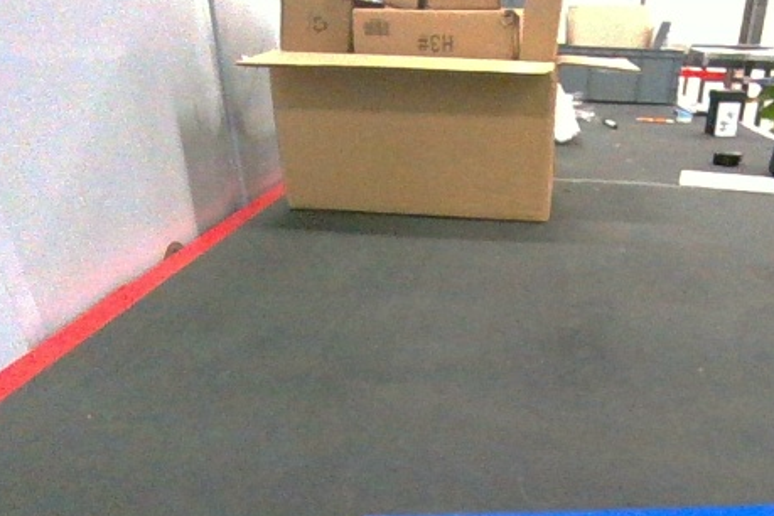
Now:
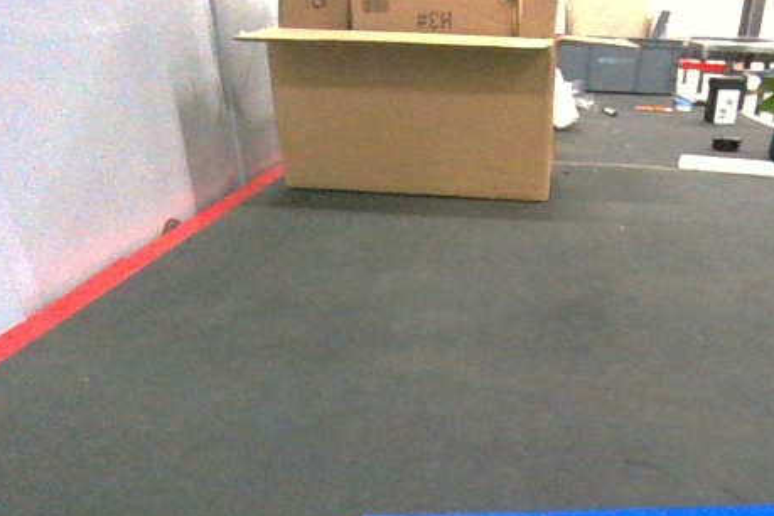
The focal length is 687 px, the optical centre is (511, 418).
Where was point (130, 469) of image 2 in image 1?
[133, 513]
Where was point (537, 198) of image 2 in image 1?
[538, 218]
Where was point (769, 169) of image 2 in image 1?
[770, 186]
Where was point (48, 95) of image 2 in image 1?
[51, 127]
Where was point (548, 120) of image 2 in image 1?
[549, 142]
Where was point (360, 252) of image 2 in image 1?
[361, 277]
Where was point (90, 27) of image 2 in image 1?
[93, 58]
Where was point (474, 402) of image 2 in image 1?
[475, 439]
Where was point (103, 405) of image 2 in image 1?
[106, 443]
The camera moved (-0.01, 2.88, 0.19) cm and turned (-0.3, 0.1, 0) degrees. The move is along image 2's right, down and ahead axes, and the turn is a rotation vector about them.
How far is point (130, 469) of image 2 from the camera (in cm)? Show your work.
Same point in image 1: (133, 513)
Lens distortion: small
With the camera's turn undone = (133, 513) rotated by (0.3, -0.1, 0) degrees = (132, 509)
Shift in y = 509 - 469 = 40 px
Pixels from centre = 509 - 418 = 91 px
Depth = (focal length * move down - pixels from centre * move ahead) / shift = (687 * 2.88 - 91 * 0.19) / 40 = (1978.56 - 17.29) / 40 = 1961.27 / 40 = 49.0 cm
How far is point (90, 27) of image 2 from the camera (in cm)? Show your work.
Same point in image 1: (93, 58)
Lens distortion: small
With the camera's turn undone = (93, 58) rotated by (0.3, -0.1, 0) degrees = (90, 53)
Shift in y = 53 - 27 = 26 px
Pixels from centre = 53 - 418 = -365 px
Depth = (focal length * move down - pixels from centre * move ahead) / shift = (687 * 2.88 - (-365) * 0.19) / 26 = (1978.56 - (-69.35)) / 26 = 2047.91 / 26 = 78.8 cm
